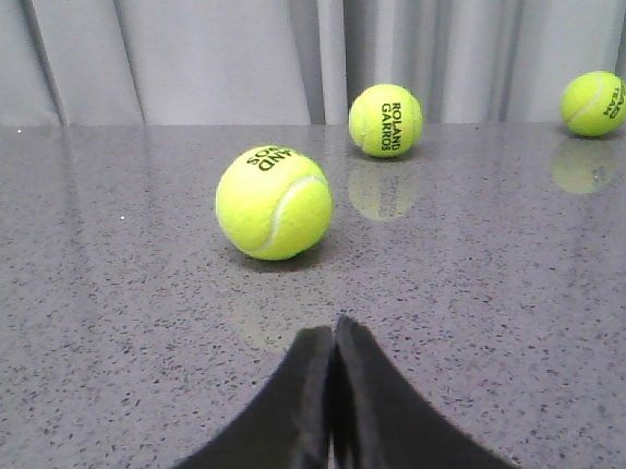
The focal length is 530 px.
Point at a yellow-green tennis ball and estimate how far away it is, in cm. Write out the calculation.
Location: (386, 120)
Opposite edges: (349, 120), (422, 120)
Size in the image = 422 - 349 = 73 px
Actual size ≈ 6.8 cm
Distance = focal length × actual size / size in the image = 530 × 6.8 / 73 = 49.4 cm
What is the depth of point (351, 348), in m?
0.106
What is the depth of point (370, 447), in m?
0.072
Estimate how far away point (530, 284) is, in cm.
29.9
